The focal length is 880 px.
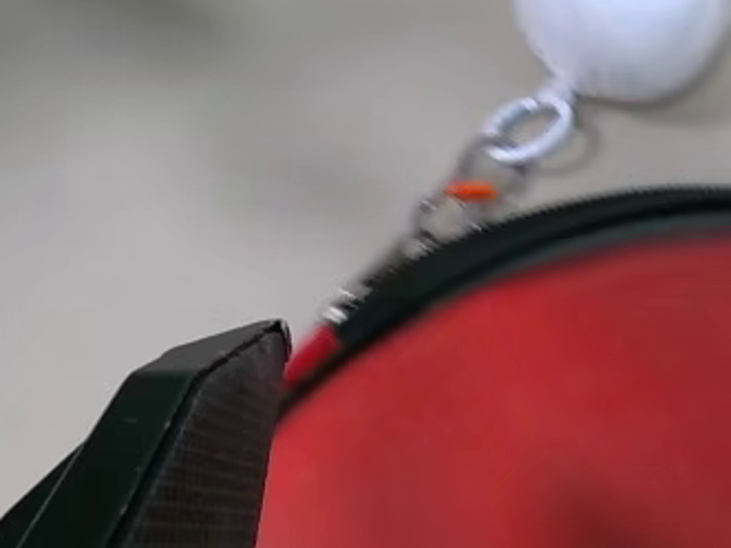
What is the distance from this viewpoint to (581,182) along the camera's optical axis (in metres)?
0.205

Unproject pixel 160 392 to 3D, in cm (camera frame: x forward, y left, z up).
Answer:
(7.8, 1.7, -1.0)

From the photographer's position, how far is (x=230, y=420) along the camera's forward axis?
0.281 feet

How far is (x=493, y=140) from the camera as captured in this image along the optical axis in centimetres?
21.1

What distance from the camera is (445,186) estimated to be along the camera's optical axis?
0.676 feet

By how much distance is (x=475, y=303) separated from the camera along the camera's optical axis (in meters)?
0.163

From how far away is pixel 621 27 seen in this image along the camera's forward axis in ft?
0.628

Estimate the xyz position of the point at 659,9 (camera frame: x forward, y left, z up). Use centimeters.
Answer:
(18.8, -6.6, 5.9)

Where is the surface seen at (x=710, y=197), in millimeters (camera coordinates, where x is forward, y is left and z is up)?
(166, -68, 15)

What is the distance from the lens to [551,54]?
0.207m

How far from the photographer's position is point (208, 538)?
0.078 meters

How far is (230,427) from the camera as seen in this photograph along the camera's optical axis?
85 millimetres
